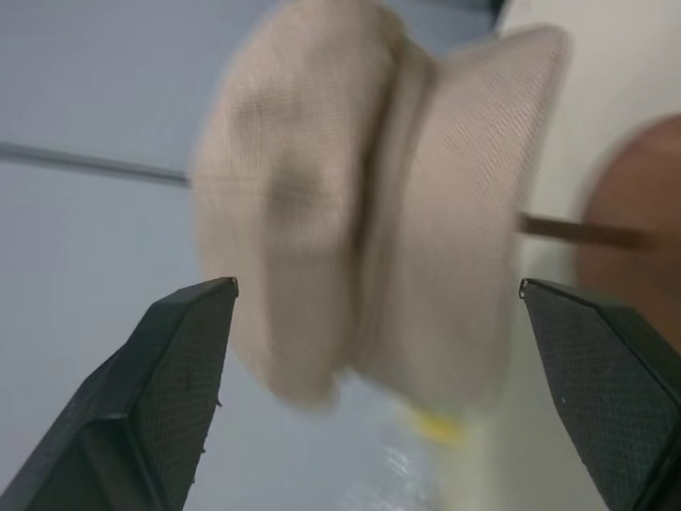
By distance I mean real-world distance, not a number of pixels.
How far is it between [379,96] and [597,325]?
103 mm

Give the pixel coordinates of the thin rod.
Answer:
[581,229]

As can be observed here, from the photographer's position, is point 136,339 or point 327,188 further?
point 327,188

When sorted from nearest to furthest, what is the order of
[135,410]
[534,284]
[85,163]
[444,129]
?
1. [135,410]
2. [534,284]
3. [444,129]
4. [85,163]

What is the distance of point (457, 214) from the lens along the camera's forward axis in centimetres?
13.5

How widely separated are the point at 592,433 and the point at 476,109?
0.100m

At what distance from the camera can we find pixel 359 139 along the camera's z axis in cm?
14.2

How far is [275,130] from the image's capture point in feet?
0.473

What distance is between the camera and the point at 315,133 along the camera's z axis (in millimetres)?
143

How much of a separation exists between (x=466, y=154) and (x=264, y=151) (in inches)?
2.64

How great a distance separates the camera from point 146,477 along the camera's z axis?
0.202 ft

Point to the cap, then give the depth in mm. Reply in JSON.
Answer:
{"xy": [372, 213], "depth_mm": 148}

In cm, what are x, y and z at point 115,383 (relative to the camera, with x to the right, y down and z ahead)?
(-3.3, 1.9, 6.1)

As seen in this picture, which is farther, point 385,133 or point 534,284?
point 385,133

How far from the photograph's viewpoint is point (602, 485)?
0.074 metres

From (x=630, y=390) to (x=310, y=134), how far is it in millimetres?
114

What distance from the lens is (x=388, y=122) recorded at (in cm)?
14.7

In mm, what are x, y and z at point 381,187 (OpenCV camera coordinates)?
(14, -24, 147)

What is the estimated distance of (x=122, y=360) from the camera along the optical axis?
6.5 cm
